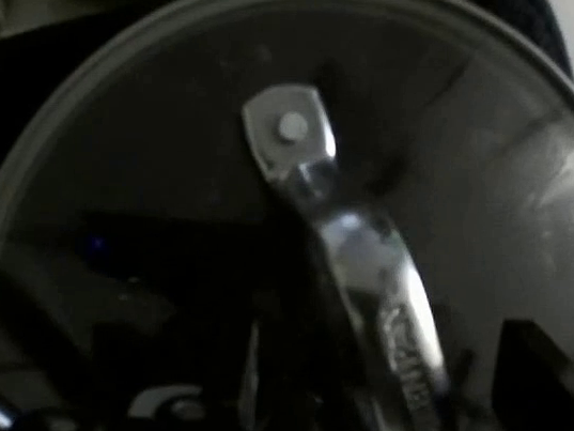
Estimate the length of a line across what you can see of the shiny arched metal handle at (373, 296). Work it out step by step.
Actual size ≈ 1.7 cm
Edges: (336, 311), (420, 278)
Size in the image = sqrt((420 - 336)^2 + (311 - 278)^2) = 90 px
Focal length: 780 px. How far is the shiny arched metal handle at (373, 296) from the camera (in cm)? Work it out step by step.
Distance = focal length * actual size / size in the image = 780 * 1.7 / 90 = 14.7 cm
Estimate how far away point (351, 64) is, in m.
0.179
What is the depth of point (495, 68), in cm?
18.7
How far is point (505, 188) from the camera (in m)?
0.191
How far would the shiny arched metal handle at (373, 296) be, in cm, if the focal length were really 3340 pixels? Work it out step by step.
Distance = focal length * actual size / size in the image = 3340 * 1.7 / 90 = 63.1 cm
